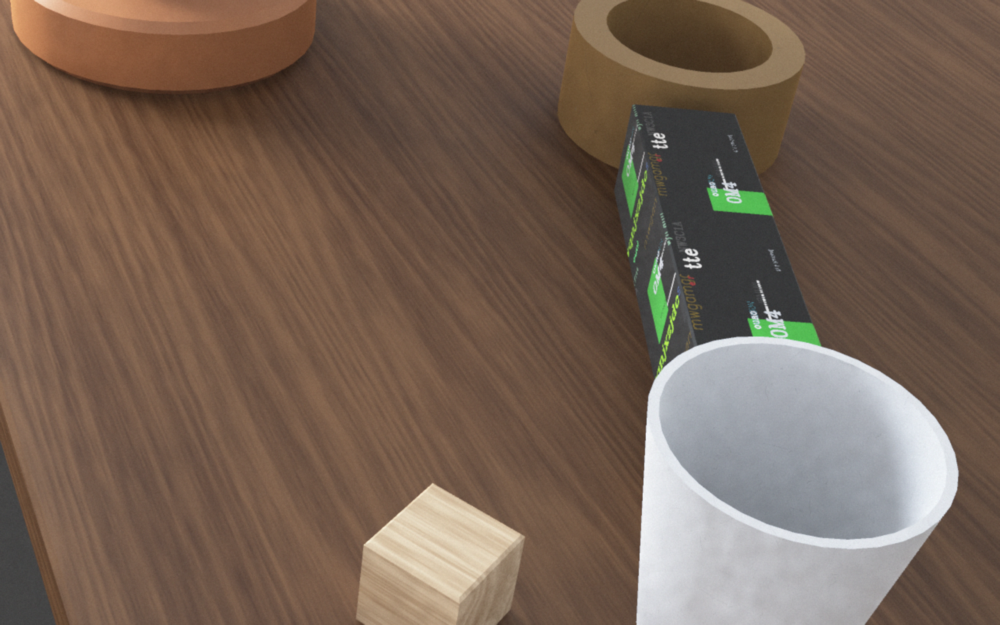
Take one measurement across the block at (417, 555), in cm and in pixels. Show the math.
Physical span ≈ 4.5 cm
Edge pixels: (363, 550), (519, 567)
Apparent span = sqrt((519 - 363)^2 + (567 - 550)^2) = 157 px
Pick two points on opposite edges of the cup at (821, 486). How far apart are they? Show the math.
Physical span ≈ 7.9 cm
Edge pixels: (643, 477), (955, 494)
Apparent span = sqrt((955 - 643)^2 + (494 - 477)^2) = 312 px
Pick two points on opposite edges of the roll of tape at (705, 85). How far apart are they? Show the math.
Physical span ≈ 10.4 cm
Edge pixels: (563, 79), (796, 89)
Apparent span = sqrt((796 - 563)^2 + (89 - 79)^2) = 233 px
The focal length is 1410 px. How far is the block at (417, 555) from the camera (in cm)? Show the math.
Depth = focal length * physical span / apparent span = 1410 * 4.5 / 157 = 40.4 cm
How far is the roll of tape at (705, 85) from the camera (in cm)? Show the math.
Depth = focal length * physical span / apparent span = 1410 * 10.4 / 233 = 62.9 cm
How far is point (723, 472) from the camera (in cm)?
41.9
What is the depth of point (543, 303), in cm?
53.8
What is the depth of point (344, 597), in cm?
40.9
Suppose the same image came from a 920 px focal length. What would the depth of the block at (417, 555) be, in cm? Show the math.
Depth = focal length * physical span / apparent span = 920 * 4.5 / 157 = 26.4 cm
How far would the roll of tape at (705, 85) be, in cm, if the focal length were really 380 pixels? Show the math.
Depth = focal length * physical span / apparent span = 380 * 10.4 / 233 = 17.0 cm
